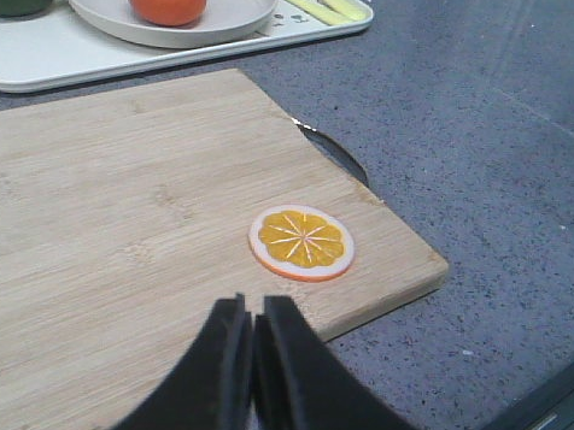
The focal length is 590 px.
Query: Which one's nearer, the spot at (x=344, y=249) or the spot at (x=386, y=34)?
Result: The spot at (x=344, y=249)
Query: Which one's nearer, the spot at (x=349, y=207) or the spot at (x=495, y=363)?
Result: The spot at (x=495, y=363)
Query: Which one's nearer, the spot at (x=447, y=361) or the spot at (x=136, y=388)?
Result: The spot at (x=136, y=388)
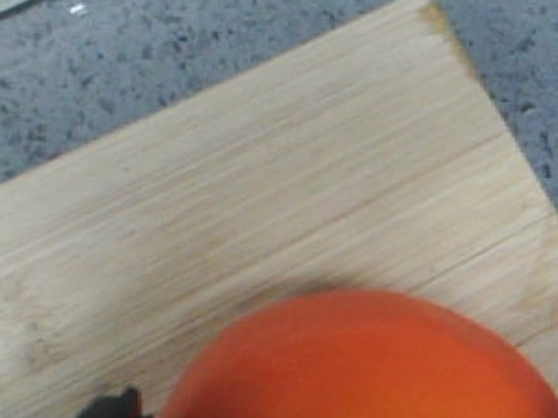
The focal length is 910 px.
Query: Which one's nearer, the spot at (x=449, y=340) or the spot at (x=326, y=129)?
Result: The spot at (x=449, y=340)
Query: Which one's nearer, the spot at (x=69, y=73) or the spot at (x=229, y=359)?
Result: The spot at (x=229, y=359)
